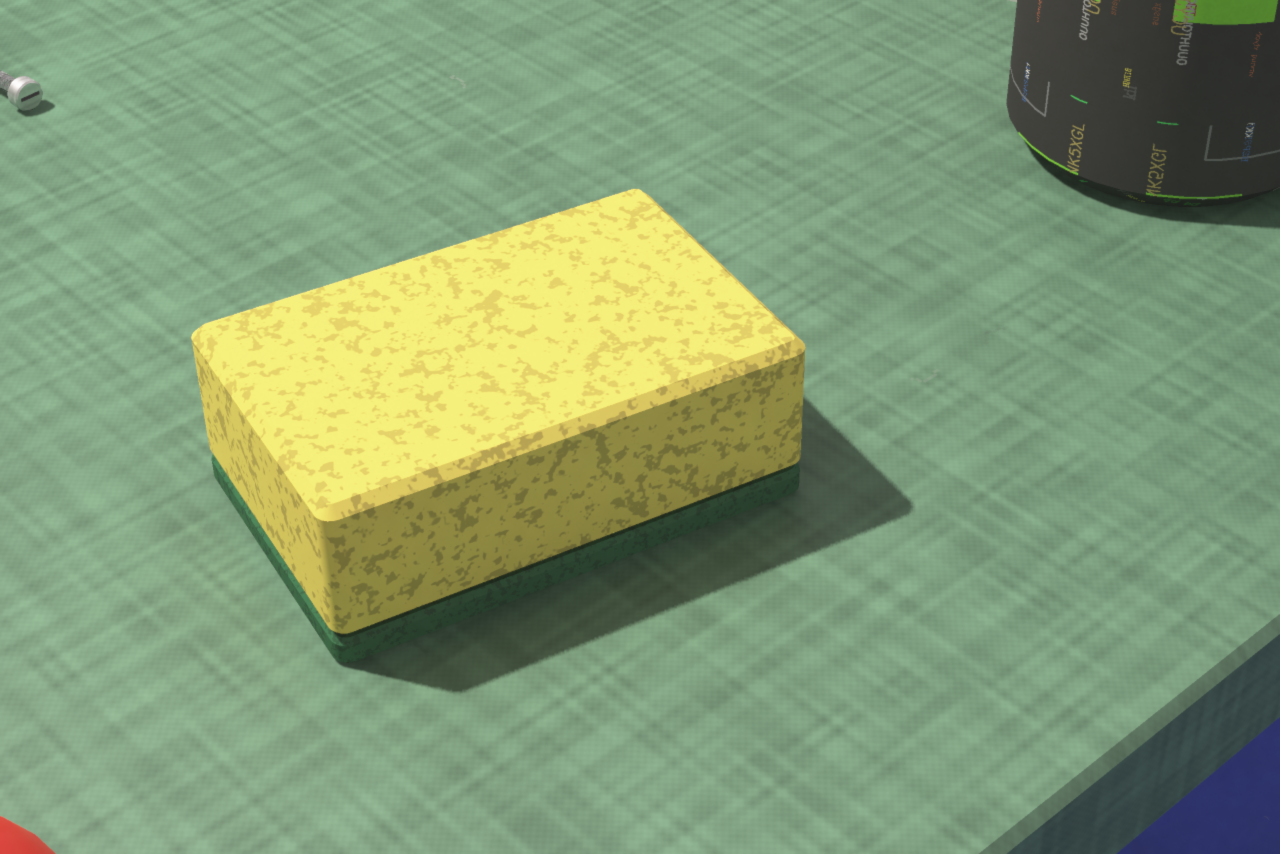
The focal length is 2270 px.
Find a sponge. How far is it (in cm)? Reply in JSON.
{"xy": [497, 418], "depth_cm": 38.9}
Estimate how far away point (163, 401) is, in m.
0.451
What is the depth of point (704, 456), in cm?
40.8
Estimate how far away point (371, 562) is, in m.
0.381
